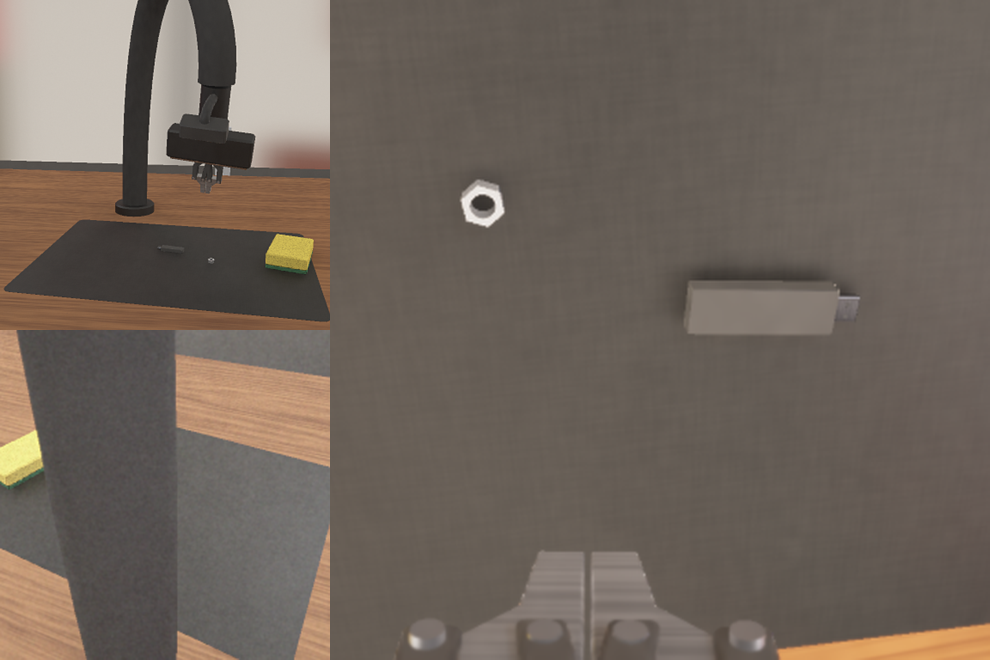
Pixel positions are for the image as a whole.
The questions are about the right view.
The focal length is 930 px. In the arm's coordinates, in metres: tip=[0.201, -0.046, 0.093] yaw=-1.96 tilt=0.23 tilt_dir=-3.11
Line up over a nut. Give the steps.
Nut: at (483, 215)
Spot straight below the gripper: (546, 267)
Error right in the picture ≈ -0.017 m
Error up in the picture ≈ 0.017 m
Picture right, in the arm's axes = (cos(yaw), sin(yaw)) = (cos(-1.96), sin(-1.96)) = (-0.379, -0.925)
Picture up, in the arm's axes = (-sin(yaw), cos(yaw)) = (0.925, -0.379)
Move = error right × picture right + error up × picture up = -0.017 × (-0.379, -0.925) + 0.017 × (0.925, -0.379) = (0.022, 0.009) m
Target = tip + move = (0.201, -0.046) + (0.022, 0.009) = (0.223, -0.037) m
Distance to move = √(0.022² + 0.009²) = 0.024 m
Already lined up (within 0.02 m)? 0.024 ≥ 0.02, so no
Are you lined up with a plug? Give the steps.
Plug: at (766, 307)
Spot straight below the gripper: (546, 267)
Error right in the picture ≈ 0.059 m
Error up in the picture ≈ -0.012 m
Picture right, in the arm's axes = (cos(yaw), sin(yaw)) = (cos(-1.96), sin(-1.96)) = (-0.379, -0.925)
Picture up, in the arm's axes = (-sin(yaw), cos(yaw)) = (0.925, -0.379)
Move = error right × picture right + error up × picture up = 0.059 × (-0.379, -0.925) + (-0.012) × (0.925, -0.379) = (-0.033, -0.050) m
Target = tip + move = (0.201, -0.046) + (-0.033, -0.050) = (0.168, -0.096) m
Distance to move = √((-0.033)² + (-0.050)²) = 0.060 m
Lined up (within 0.02 m)? 0.060 ≥ 0.02, so no
